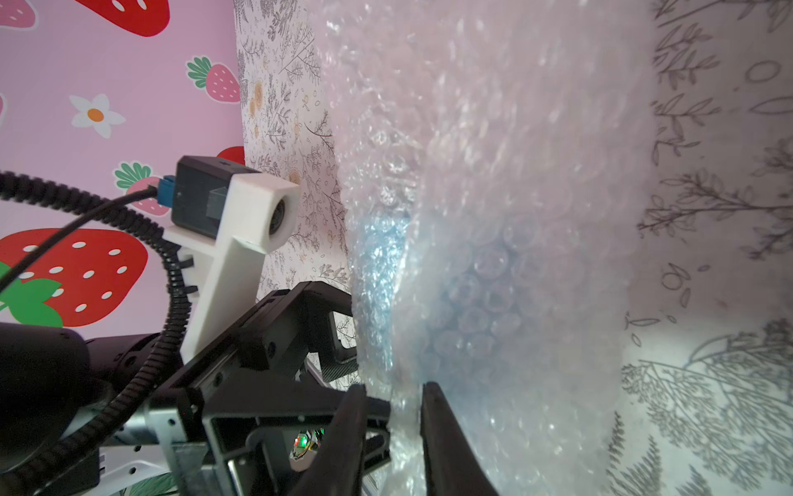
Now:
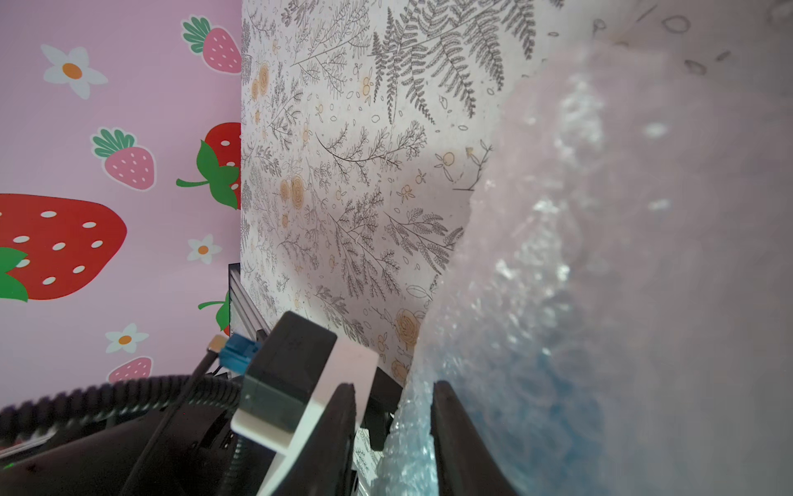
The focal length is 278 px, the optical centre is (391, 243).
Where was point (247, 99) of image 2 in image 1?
[246, 119]
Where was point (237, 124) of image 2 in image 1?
[240, 147]
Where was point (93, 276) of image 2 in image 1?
[120, 301]
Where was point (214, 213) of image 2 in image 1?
hidden
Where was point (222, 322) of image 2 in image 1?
hidden
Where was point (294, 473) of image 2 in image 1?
on the gripper
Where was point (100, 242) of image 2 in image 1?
[125, 268]
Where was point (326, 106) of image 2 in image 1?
[310, 95]
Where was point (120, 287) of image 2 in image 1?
[145, 310]
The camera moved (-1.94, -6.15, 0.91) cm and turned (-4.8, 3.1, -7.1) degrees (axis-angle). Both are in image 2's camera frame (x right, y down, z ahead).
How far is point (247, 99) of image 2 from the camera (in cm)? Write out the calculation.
In image 1: (246, 119)
Lens distortion: small, but non-square pixels can throw off triangulation
Depth ≈ 46.7 cm
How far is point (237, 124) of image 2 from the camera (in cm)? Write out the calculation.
In image 1: (240, 147)
Lens distortion: small, but non-square pixels can throw off triangulation
Depth ≈ 55.9 cm
